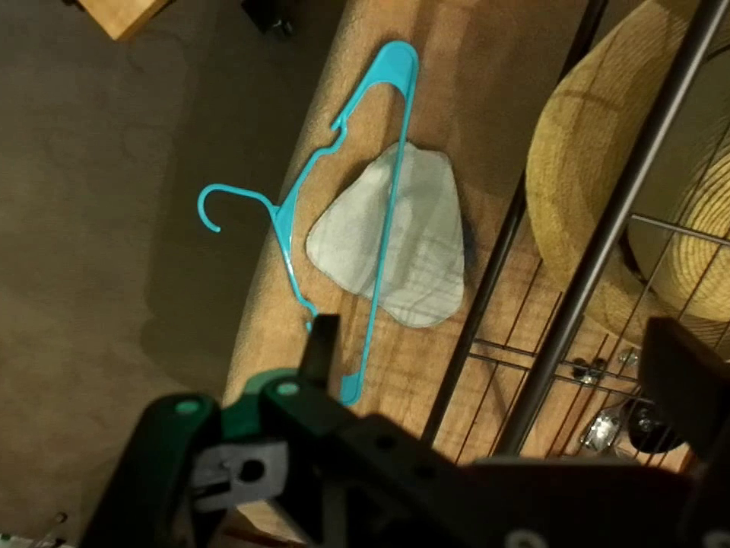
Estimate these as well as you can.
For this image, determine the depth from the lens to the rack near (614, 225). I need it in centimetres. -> 31 centimeters
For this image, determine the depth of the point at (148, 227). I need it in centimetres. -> 151 centimeters
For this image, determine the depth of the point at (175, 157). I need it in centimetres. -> 143 centimeters
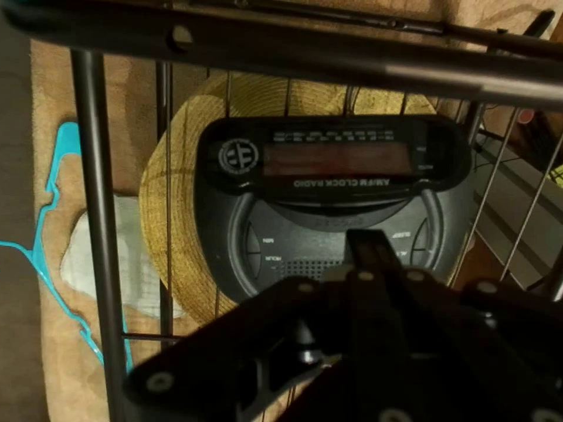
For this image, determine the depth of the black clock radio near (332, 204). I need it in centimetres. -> 19 centimeters
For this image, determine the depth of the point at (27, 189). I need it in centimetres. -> 143 centimeters
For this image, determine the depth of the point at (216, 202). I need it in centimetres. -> 20 centimeters
